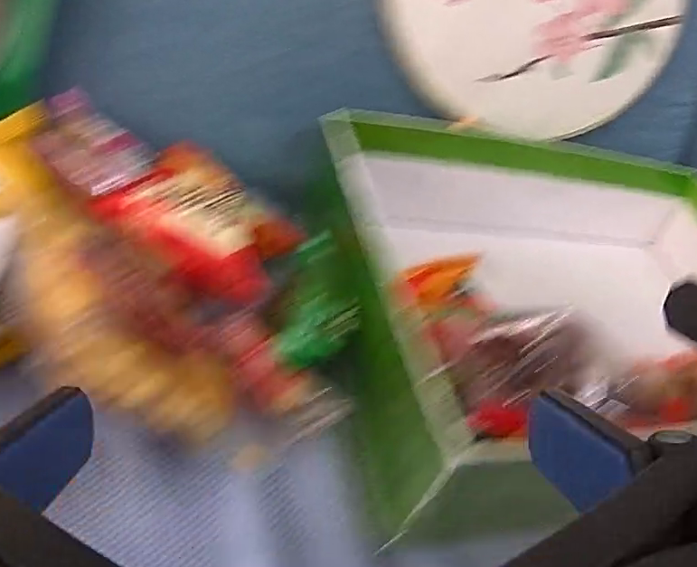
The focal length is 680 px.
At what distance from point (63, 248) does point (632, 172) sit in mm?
359

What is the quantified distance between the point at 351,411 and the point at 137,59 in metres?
0.204

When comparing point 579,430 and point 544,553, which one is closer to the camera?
point 544,553

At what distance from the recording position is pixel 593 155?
0.404 metres

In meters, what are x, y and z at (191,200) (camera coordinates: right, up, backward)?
(-0.070, 0.037, -0.294)

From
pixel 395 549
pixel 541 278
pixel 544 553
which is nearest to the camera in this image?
pixel 544 553

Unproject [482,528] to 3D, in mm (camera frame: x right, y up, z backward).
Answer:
(52, -95, -245)

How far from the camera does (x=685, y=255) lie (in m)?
0.440

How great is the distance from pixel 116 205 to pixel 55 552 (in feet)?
0.745

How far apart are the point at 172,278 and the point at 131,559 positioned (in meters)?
0.123

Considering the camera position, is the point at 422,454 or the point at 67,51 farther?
the point at 67,51

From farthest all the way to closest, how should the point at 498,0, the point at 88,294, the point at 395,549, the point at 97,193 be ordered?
1. the point at 498,0
2. the point at 97,193
3. the point at 395,549
4. the point at 88,294

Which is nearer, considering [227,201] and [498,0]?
[227,201]

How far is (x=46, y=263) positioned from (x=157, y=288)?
0.042m

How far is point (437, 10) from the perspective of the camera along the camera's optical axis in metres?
0.343

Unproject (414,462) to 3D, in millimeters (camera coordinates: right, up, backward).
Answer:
(23, -61, -224)

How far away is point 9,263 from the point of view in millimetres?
213

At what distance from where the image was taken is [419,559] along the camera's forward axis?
0.241 metres

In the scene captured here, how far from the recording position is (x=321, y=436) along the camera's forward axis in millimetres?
272

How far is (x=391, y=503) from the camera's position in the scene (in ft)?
0.787

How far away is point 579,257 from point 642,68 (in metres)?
0.133

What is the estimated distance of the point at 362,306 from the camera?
0.277 meters

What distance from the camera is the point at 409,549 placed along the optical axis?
0.800 ft
